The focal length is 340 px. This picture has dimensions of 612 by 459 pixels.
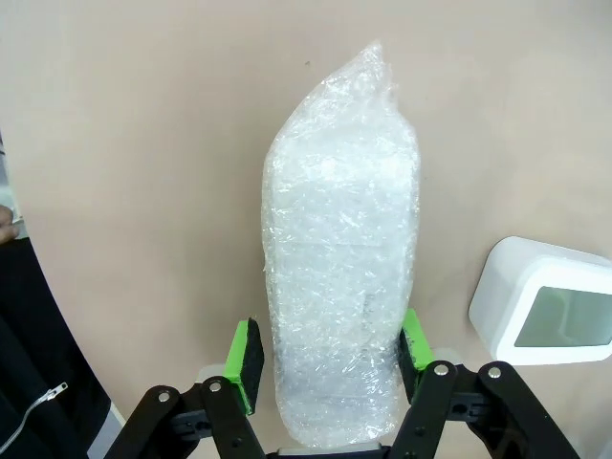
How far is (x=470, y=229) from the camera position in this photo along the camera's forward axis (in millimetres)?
155

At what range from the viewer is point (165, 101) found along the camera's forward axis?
0.13 meters

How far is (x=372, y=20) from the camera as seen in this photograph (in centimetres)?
12.3

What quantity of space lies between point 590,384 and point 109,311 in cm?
36.1

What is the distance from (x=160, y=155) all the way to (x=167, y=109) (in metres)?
0.02

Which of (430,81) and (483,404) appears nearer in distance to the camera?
(483,404)

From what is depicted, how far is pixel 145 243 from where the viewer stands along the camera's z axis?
0.503 ft

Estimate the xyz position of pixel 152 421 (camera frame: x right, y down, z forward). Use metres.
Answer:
(-0.047, 0.053, 0.086)

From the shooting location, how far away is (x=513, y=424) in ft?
0.25

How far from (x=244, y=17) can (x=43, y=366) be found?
322 millimetres

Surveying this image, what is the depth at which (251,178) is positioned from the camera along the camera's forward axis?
0.478 feet

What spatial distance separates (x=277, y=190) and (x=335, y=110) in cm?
3.4

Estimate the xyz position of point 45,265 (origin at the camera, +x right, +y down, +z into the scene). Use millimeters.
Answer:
(-151, 12, 155)

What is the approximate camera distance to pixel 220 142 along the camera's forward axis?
140mm

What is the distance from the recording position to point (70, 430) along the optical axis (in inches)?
9.24

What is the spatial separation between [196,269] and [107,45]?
117 mm

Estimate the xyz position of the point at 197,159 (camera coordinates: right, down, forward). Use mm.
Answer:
(-50, -37, 142)

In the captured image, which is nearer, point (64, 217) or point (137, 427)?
point (137, 427)

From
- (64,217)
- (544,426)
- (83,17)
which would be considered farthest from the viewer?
(64,217)

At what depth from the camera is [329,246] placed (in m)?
0.12

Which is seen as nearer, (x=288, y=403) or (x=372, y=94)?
(x=372, y=94)

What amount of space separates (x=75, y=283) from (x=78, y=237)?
0.093 ft

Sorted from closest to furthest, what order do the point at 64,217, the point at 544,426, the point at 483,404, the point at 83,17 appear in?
the point at 544,426 < the point at 483,404 < the point at 83,17 < the point at 64,217
